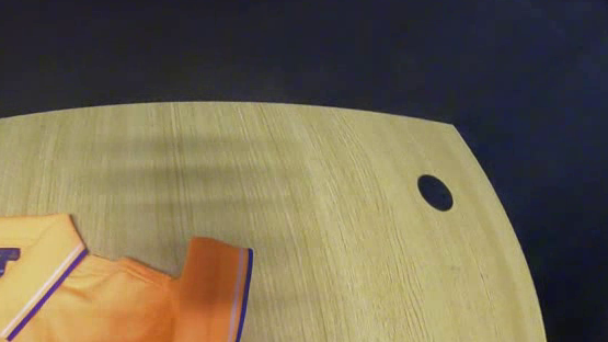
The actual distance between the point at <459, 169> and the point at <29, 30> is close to 52.5 cm.
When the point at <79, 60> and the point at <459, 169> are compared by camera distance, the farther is the point at <459, 169>.
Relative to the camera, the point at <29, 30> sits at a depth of 21.8 cm.
